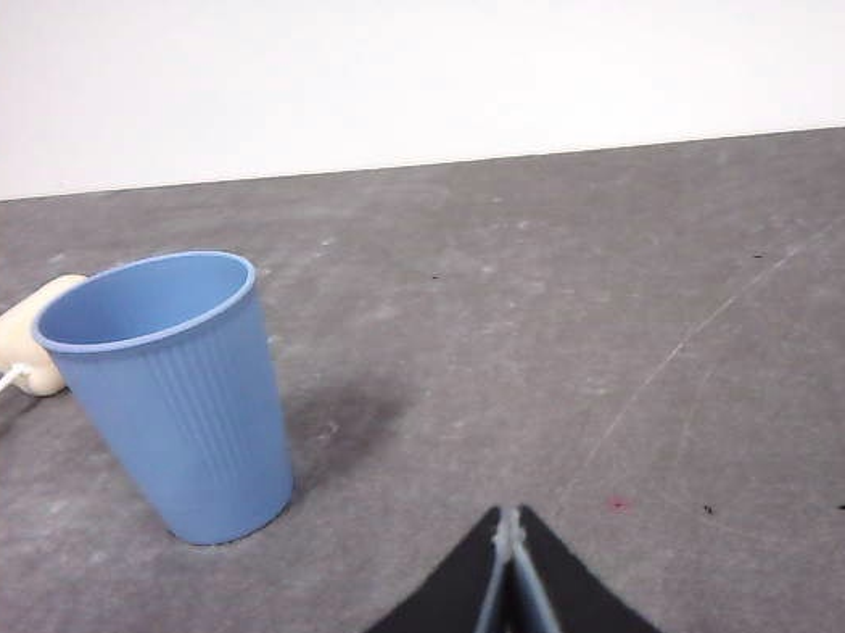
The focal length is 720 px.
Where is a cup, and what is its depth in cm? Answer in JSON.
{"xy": [155, 342], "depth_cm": 24.0}
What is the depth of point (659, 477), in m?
0.313
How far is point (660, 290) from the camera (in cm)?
45.4
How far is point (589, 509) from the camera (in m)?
0.303
